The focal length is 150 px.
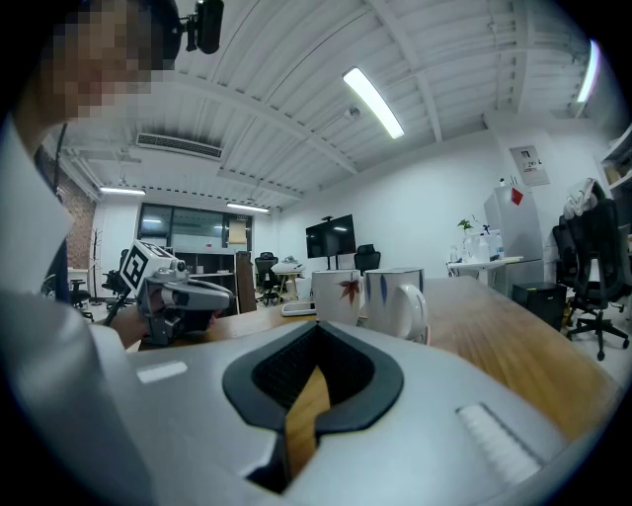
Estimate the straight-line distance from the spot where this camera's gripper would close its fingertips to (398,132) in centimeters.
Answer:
245.4

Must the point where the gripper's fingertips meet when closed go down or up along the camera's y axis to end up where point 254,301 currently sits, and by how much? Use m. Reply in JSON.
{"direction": "down", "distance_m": 0.695}

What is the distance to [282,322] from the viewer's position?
0.301 meters

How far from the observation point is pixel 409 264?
224.6cm

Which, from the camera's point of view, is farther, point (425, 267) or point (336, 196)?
point (336, 196)

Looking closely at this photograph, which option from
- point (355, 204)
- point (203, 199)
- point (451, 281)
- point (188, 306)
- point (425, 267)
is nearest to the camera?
point (188, 306)

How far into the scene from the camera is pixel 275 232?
16.172ft

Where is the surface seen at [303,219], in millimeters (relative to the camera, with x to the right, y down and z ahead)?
(-438, -854, 4203)

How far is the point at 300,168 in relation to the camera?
3.075m

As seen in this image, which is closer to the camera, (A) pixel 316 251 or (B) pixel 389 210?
(B) pixel 389 210

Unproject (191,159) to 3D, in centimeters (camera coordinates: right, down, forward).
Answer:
(-211.6, -149.0, 178.1)

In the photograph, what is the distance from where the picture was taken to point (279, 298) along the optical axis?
3.049 meters

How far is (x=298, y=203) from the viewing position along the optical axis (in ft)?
14.548

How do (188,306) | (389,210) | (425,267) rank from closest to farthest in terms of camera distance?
(188,306)
(425,267)
(389,210)

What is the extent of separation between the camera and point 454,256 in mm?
1291

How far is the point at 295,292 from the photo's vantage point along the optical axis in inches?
132.13

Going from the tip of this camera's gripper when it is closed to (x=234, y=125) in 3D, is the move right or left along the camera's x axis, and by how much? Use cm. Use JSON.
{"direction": "left", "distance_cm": 128.6}

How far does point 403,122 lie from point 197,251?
358.7 centimetres

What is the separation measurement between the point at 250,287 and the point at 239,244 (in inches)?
121.24

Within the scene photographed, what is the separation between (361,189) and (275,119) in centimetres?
206.7

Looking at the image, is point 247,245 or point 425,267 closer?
point 425,267

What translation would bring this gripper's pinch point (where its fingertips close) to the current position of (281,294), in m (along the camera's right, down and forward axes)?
(-0.854, 0.983, 3.223)

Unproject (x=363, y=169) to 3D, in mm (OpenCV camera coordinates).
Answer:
(962, -1715, 2890)

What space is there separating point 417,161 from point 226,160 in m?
3.633

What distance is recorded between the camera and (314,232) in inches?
132.40

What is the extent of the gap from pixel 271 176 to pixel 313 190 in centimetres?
124.8

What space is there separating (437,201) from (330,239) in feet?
6.691
